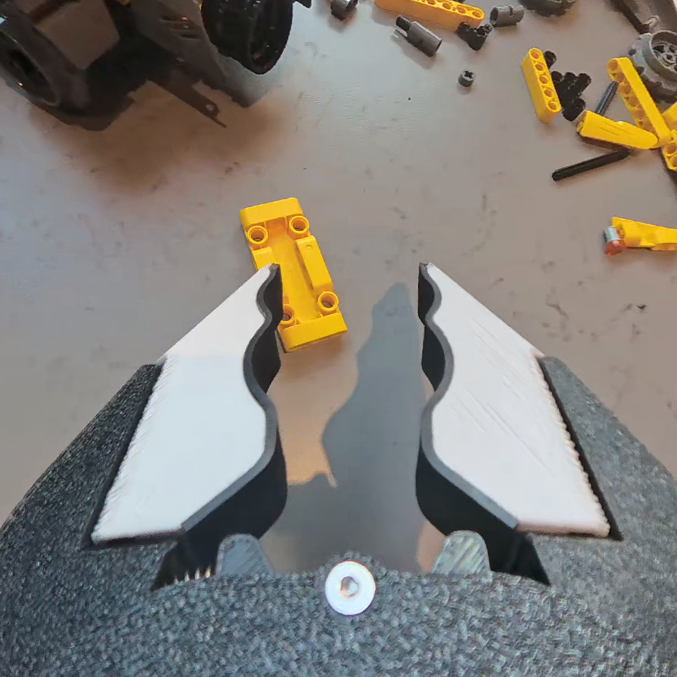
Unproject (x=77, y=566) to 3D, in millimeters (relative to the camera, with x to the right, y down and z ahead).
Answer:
(-34, 30, 61)

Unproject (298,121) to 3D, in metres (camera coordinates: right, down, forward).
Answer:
(-0.017, -0.096, 0.182)

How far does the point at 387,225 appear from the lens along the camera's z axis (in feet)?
0.58

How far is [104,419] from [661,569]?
0.09 m

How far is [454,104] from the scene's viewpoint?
0.649ft

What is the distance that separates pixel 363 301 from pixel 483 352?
0.07 metres

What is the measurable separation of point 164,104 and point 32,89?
1.74 inches

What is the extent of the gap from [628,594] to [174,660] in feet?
0.18

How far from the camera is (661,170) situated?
0.678 ft

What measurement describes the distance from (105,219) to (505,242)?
160 mm

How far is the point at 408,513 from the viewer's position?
0.15m

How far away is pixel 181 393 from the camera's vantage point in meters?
0.09

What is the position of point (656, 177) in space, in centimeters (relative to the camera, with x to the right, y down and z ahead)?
(16.1, -8.2, 20.5)

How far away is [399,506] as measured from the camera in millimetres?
149

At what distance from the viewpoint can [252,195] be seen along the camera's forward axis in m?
0.17

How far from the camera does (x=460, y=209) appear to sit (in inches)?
7.21

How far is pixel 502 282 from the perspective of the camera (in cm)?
17.7
